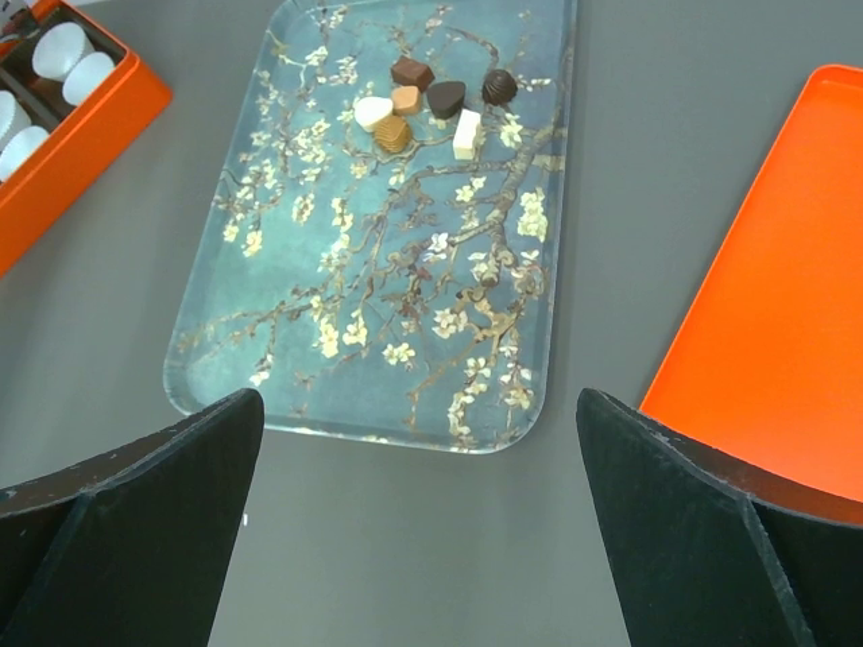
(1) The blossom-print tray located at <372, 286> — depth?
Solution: It's roughly 42.0 centimeters from the lens.
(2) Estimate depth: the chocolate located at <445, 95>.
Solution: Maybe 44.5 centimeters.
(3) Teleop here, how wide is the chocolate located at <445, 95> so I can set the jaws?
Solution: Around 3.1 centimeters across.
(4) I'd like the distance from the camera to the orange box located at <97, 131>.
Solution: About 53.1 centimeters.
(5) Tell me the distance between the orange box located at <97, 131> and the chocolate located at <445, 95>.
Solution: I get 36.2 centimeters.
